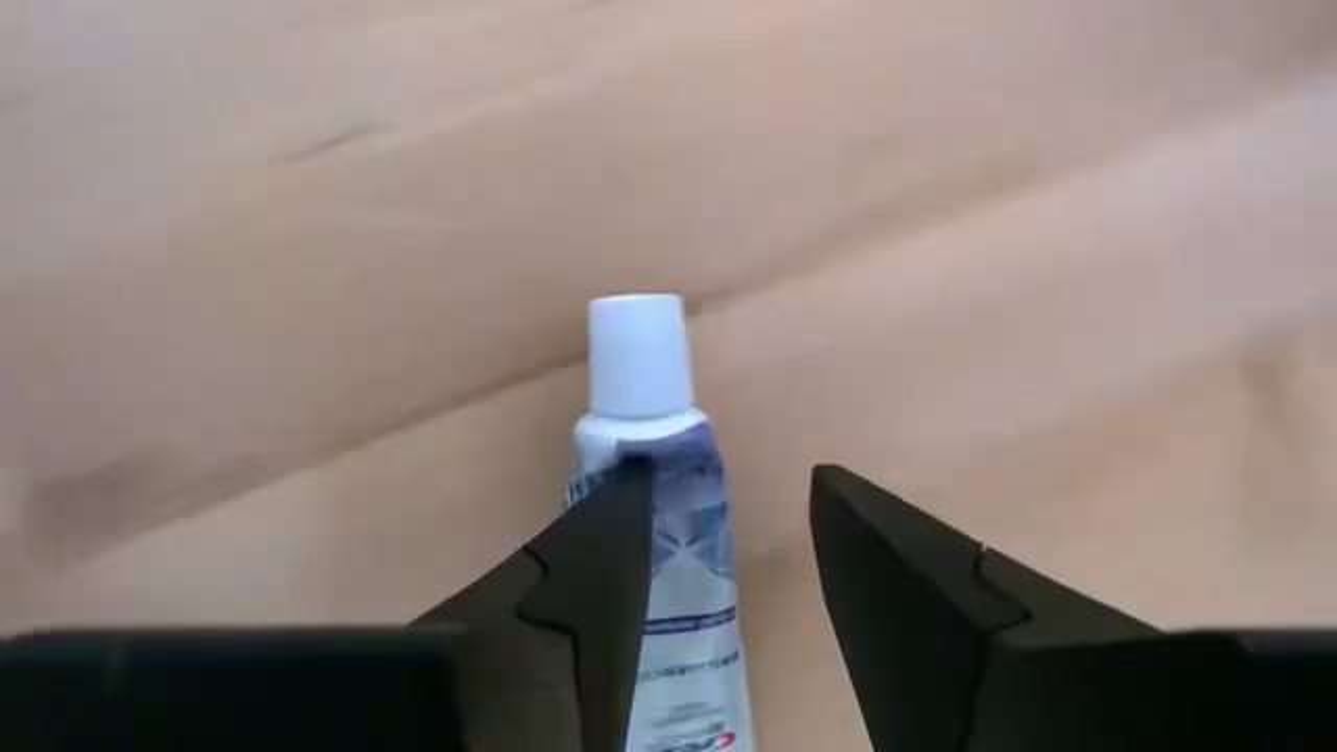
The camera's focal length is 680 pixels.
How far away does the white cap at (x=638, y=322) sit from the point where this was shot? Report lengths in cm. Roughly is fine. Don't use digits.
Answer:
eleven centimetres
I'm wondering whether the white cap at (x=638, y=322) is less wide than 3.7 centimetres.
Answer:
yes
